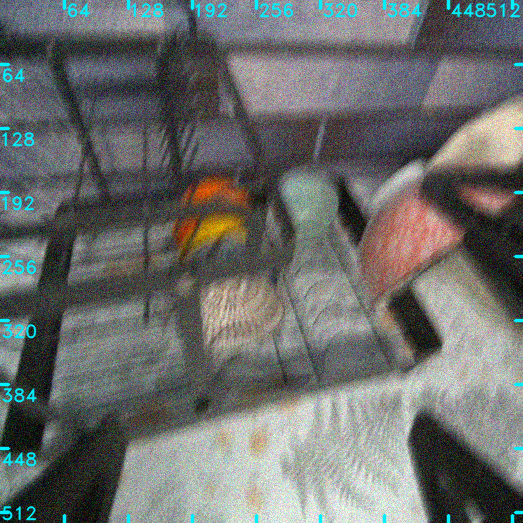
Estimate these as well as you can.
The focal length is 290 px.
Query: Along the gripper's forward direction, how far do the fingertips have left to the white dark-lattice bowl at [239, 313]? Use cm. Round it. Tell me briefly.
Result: 23 centimetres.
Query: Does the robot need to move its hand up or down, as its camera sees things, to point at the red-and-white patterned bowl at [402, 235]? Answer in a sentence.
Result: It has to go up to point at the red-and-white patterned bowl at [402, 235].
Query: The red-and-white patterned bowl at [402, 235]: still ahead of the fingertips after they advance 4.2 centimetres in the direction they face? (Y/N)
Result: Y
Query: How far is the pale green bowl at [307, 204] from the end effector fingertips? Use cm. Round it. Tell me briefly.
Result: Estimated at 36 centimetres.
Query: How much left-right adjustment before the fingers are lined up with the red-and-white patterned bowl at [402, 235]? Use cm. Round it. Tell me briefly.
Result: Estimate: 7 centimetres right.
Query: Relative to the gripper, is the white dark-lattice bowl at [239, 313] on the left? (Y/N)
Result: Y
